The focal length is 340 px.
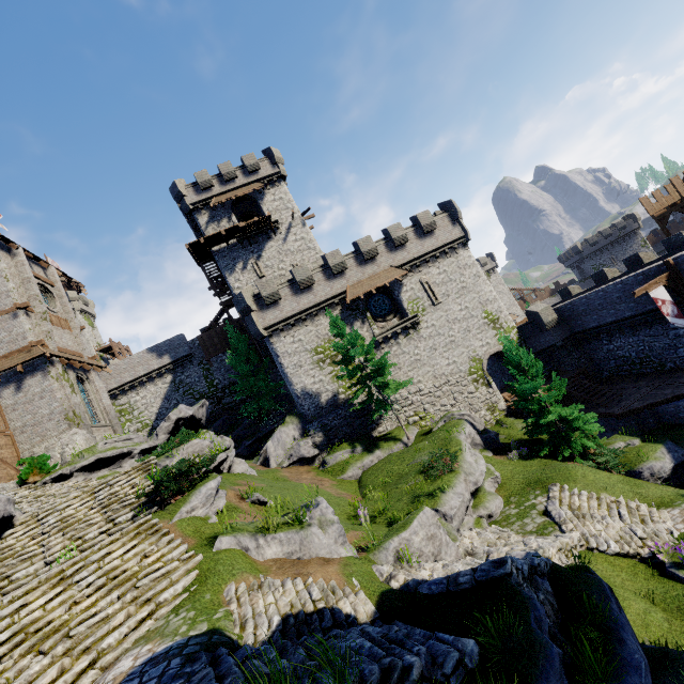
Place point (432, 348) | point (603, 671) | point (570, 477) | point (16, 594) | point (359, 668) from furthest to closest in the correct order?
point (432, 348)
point (570, 477)
point (16, 594)
point (603, 671)
point (359, 668)

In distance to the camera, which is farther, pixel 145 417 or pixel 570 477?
pixel 145 417

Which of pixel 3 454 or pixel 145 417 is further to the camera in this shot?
pixel 145 417

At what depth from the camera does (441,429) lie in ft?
72.7

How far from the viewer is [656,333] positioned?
915 inches

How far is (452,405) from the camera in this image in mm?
27078

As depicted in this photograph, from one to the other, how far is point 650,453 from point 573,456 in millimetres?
3818

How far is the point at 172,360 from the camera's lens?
124 ft

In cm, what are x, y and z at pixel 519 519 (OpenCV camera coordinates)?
(759, 759, 1459)

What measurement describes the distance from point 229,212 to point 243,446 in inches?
913

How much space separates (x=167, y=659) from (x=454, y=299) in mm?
28535

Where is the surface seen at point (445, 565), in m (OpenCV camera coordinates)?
(3.04, 6.59, 10.07)

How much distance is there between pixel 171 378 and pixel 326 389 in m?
21.0

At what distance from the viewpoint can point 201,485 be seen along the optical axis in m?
11.8

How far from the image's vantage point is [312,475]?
72.0 feet

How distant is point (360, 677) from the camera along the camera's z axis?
4543 millimetres

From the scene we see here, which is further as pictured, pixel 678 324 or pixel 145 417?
pixel 145 417

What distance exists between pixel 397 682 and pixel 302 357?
22.9m

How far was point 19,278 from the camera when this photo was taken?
23.5 meters

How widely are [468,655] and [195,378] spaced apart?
37846 millimetres

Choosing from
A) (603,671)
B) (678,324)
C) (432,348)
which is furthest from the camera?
(432,348)

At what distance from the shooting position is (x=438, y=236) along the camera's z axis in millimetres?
30203

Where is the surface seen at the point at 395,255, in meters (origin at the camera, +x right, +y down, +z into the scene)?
(4.62, -7.37, 29.30)
